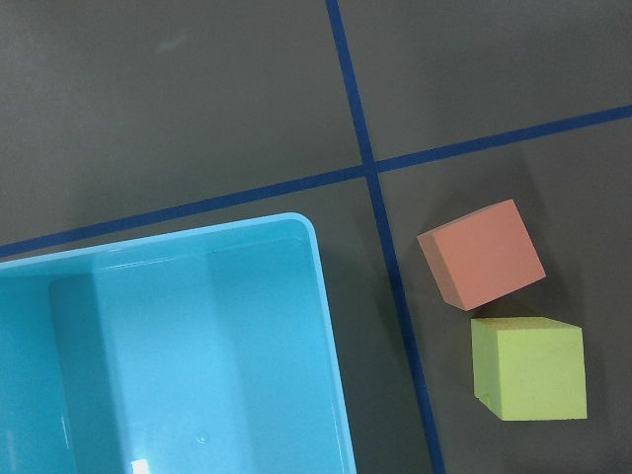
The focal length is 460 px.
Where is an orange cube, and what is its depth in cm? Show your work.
Position in the image: (480, 255)
Opposite edges: (433, 277), (528, 236)
Apparent size = √((528 - 433)² + (277 - 236)²) = 103 px
Actual size ≈ 7.8 cm
Depth = focal length × actual size / apparent size = 460 × 7.8 / 103 = 34.8 cm
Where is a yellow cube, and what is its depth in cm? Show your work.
Position in the image: (527, 367)
Opposite edges: (473, 370), (585, 366)
Apparent size = √((585 - 473)² + (370 - 366)²) = 112 px
Actual size ≈ 8.1 cm
Depth = focal length × actual size / apparent size = 460 × 8.1 / 112 = 33.3 cm
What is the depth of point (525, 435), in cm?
38.1
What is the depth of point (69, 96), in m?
0.393
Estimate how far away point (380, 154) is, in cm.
38.8
